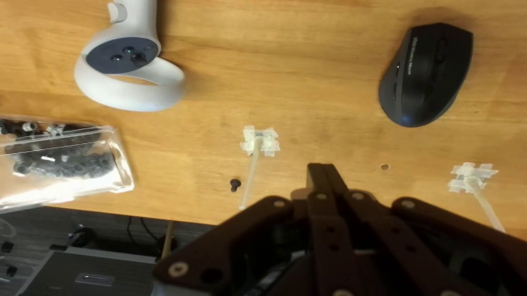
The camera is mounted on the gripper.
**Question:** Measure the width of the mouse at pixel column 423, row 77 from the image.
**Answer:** roughly 2.4 inches

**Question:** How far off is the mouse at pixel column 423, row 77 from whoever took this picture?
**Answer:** roughly 10.2 inches

